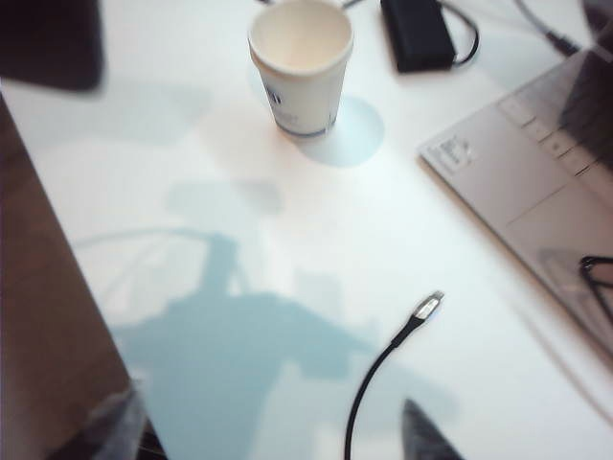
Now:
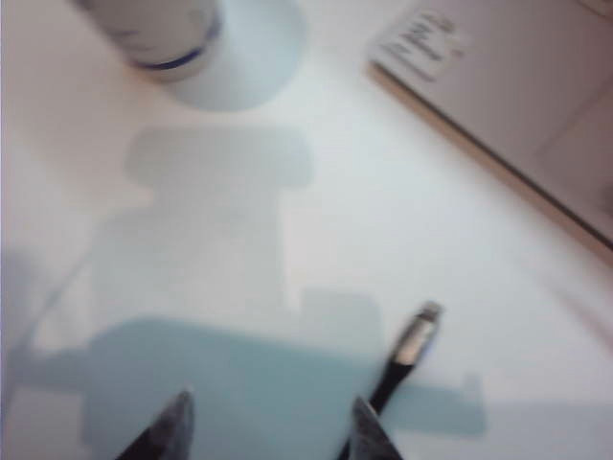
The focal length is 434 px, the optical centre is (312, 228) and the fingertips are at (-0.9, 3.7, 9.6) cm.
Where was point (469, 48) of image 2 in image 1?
[476, 160]
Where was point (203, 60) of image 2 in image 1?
[323, 136]
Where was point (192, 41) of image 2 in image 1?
[322, 126]
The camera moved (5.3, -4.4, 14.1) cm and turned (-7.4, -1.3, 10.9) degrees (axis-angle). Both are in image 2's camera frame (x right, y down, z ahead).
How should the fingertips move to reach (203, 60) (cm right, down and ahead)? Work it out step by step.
Same point in image 1: (323, 136)
Lens distortion: small
With the camera's turn undone = (323, 136) rotated by (7.4, 1.3, -10.9) degrees = (310, 74)
Disparity in x = 310 − 203 = 107 px
Pixels from centre = 310 − 312 = -2 px
Depth = (focal length × move right − pixels from centre × move ahead) ÷ disparity = (434 × 5.3 − (-2) × 14.1) ÷ 107 = (2300.2 − (-28.2)) ÷ 107 = 2328.4 ÷ 107 = 21.8 cm
Right of the camera = (x − centre x) × depth ÷ focal length = (203 − 312) × 21.8 ÷ 434 = -5.5 cm
Down from the camera = (y − centre y) × depth ÷ focal length = (60 − 228) × 21.8 ÷ 434 = -8.4 cm
From the fingertips = (right, down, depth) − fingertips = (-5.5, -8.4, 21.8) − (-0.9, 3.7, 9.6) = (-4.6, -12.1, 12.2) cm
Would the fingertips close on that exact spot? no
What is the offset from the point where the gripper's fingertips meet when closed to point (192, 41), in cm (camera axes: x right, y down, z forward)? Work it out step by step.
Same point in image 1: (322, 126)
Lens distortion: small
With the camera's turn undone = (322, 126) rotated by (7.4, 1.3, -10.9) degrees = (307, 64)
Disparity in x = 307 − 192 = 115 px
Pixels from centre = 307 − 312 = -5 px
Depth = (focal length × move right − pixels from centre × move ahead) ÷ disparity = (434 × 5.3 − (-5) × 14.1) ÷ 115 = (2300.2 − (-70.5)) ÷ 115 = 2370.7 ÷ 115 = 20.6 cm
Right of the camera = (x − centre x) × depth ÷ focal length = (192 − 312) × 20.6 ÷ 434 = -5.7 cm
Down from the camera = (y − centre y) × depth ÷ focal length = (41 − 228) × 20.6 ÷ 434 = -8.9 cm
From the fingertips = (right, down, depth) − fingertips = (-5.7, -8.9, 20.6) − (-0.9, 3.7, 9.6) = (-4.8, -12.6, 11.0) cm
Would the fingertips close on that exact spot? no
